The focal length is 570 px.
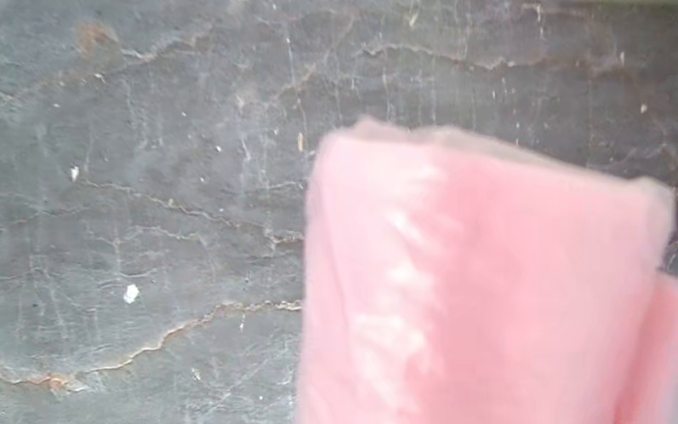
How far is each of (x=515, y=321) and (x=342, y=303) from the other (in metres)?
0.02

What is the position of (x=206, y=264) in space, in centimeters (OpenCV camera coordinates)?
(-5.7, 2.3, 26.3)

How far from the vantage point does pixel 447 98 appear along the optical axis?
236 millimetres

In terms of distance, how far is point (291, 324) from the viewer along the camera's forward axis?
0.25 metres

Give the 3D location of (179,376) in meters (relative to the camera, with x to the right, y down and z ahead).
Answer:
(-0.070, 0.070, 0.261)

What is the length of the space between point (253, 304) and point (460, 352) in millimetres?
199

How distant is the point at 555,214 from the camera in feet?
0.21

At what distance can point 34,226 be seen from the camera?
29.2 centimetres

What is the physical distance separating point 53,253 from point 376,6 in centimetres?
18.4

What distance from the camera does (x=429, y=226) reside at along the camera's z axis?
0.208 ft

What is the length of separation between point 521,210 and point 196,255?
8.63 inches

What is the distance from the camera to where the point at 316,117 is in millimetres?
253

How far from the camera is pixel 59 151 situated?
0.29 m

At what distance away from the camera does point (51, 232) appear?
289mm

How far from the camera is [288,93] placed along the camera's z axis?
0.848 feet

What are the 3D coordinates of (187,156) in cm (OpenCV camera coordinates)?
(-6.6, -2.2, 27.1)
